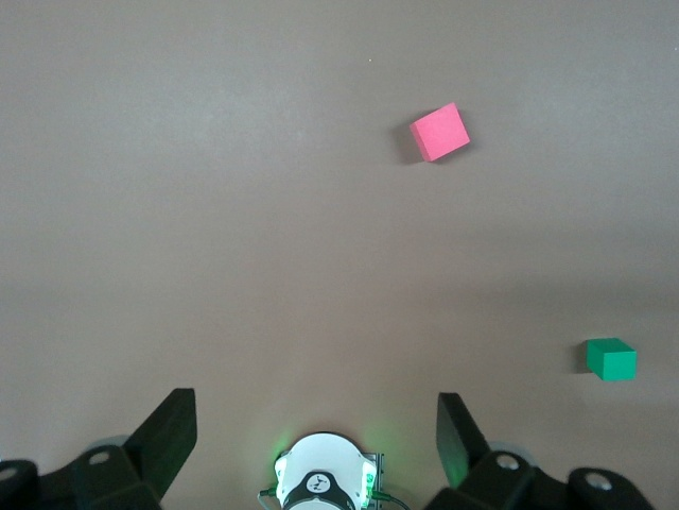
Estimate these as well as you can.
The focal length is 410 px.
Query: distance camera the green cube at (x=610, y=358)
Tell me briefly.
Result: Somewhere near 643 mm.
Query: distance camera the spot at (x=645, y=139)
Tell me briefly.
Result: Somewhere near 613 mm.
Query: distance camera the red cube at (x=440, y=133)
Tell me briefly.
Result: Somewhere near 568 mm.
